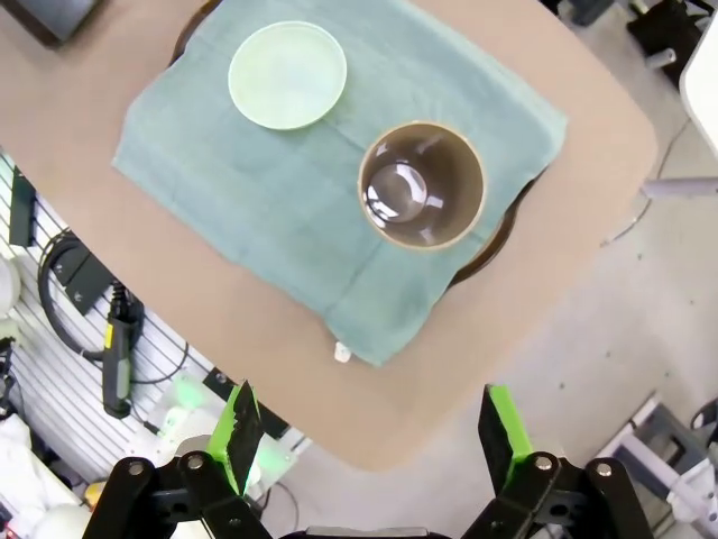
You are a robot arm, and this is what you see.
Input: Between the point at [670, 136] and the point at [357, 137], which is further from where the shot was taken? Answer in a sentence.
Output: When the point at [357, 137] and the point at [670, 136] are compared by camera distance, the farther is the point at [670, 136].
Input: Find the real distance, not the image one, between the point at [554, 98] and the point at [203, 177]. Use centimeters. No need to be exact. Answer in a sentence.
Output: The real-world distance between the point at [554, 98] and the point at [203, 177] is approximately 40 cm.
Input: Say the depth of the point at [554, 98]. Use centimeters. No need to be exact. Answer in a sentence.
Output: The z-distance from the camera to the point at [554, 98] is 40 cm.
